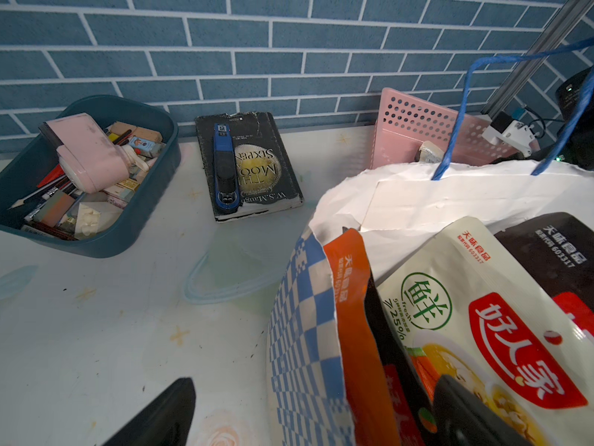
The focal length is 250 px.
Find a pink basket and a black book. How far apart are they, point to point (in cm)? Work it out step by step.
Pink basket: pixel (414, 121), depth ≈ 55.5 cm
Black book: pixel (270, 192), depth ≈ 42.2 cm
Difference in the image plane ≈ 34.2 cm
Depth difference = 55.5 - 42.2 = 13.3 cm
Straight-line distance = √(difference in the image plane² + depth difference²) = √(34.2² + 13.3²) = 36.7 cm
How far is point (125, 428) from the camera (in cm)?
6.7
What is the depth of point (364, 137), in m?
0.56
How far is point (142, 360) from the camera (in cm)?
30.4
